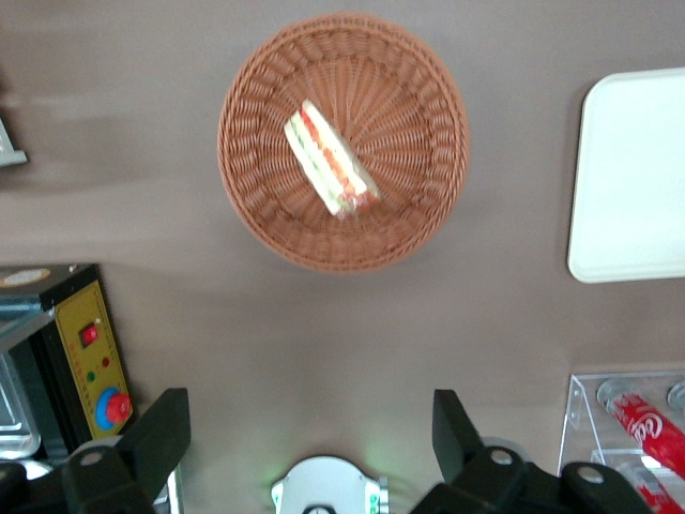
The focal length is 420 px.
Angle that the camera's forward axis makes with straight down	19 deg
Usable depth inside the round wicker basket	4.5 centimeters
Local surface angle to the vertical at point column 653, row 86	89 deg
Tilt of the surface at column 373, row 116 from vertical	89 deg
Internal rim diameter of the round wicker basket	27.4 centimeters
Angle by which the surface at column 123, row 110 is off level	0 deg
